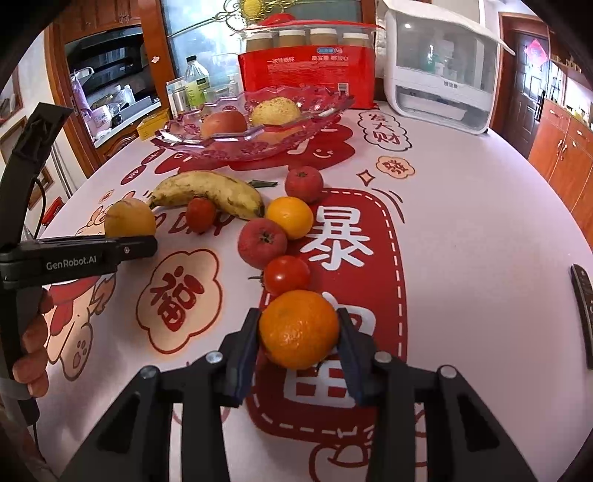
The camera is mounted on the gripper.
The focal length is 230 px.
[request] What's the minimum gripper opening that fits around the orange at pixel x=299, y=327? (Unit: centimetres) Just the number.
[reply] 3.7
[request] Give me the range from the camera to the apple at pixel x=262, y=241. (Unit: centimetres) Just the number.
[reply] 14.4
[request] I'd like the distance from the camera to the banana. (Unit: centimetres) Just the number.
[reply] 18.0
